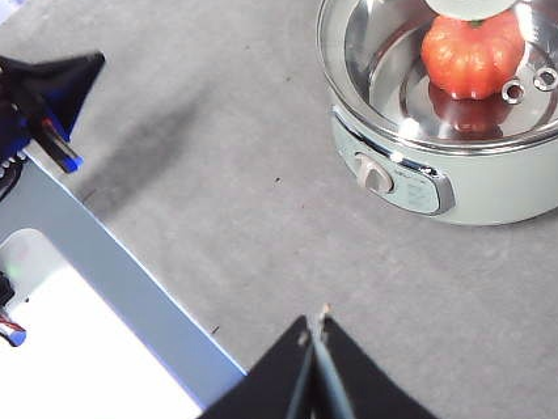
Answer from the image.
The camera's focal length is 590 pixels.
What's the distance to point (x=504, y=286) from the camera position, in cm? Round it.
roughly 48 cm
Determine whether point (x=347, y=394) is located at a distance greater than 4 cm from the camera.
yep
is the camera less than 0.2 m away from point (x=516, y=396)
nope
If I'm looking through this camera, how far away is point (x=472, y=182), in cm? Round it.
roughly 42 cm
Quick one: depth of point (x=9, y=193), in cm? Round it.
roughly 68 cm
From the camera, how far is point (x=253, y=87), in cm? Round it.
roughly 65 cm
